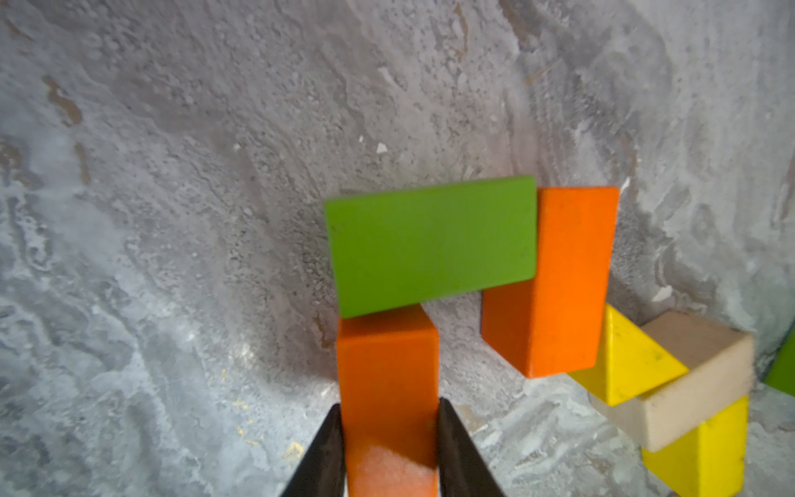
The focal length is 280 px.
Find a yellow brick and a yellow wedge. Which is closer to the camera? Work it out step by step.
Yellow brick: at (701, 452), depth ≈ 12.7 cm
Yellow wedge: at (624, 357), depth ≈ 10.3 cm
Depths: 10.3 < 12.7
Closer: yellow wedge
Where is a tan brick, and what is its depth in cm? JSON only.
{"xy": [691, 377], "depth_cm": 11.3}
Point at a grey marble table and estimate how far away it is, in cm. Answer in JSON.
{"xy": [172, 214], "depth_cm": 8.4}
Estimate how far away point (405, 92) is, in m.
0.093
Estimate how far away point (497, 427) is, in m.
0.132
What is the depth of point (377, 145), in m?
0.094
